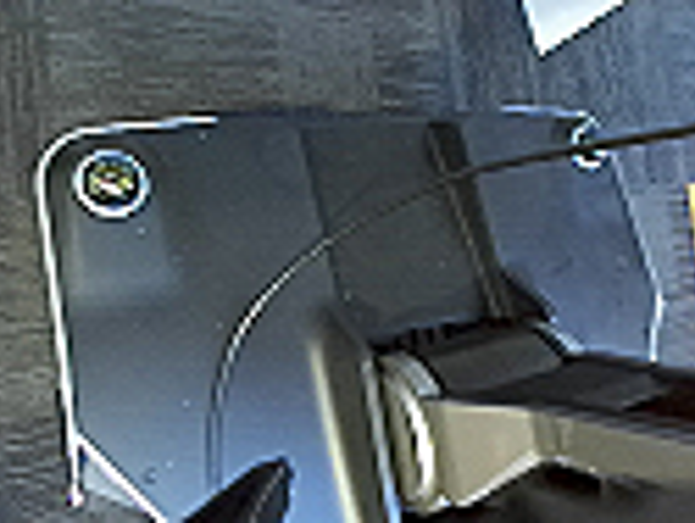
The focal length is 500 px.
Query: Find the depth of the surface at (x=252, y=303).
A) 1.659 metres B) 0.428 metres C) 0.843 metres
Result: B) 0.428 metres
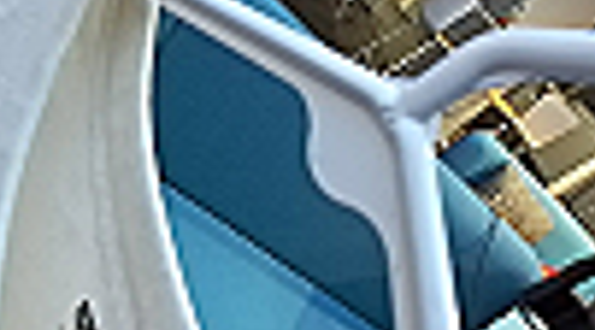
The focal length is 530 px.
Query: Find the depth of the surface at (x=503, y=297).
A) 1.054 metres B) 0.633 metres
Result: A) 1.054 metres
